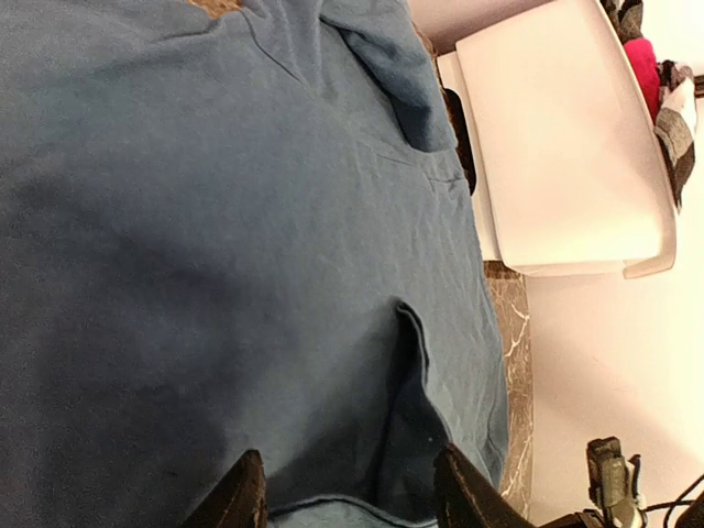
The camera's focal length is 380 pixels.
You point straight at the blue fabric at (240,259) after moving 35 mm to the left and 42 mm up.
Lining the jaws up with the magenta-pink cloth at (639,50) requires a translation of 239 mm to the right and 164 mm up.
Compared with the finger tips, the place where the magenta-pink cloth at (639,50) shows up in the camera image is higher.
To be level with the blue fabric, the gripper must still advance 43 mm.
